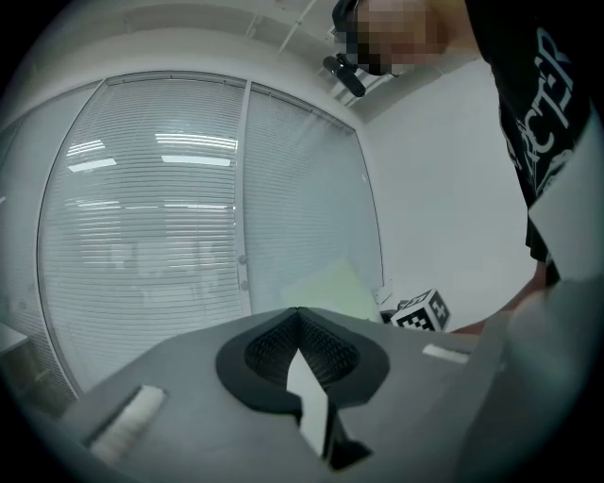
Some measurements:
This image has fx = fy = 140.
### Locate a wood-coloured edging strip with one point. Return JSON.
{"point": null}

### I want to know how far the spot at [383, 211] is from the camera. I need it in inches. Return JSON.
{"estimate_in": 49.0}

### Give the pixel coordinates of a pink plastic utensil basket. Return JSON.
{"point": null}

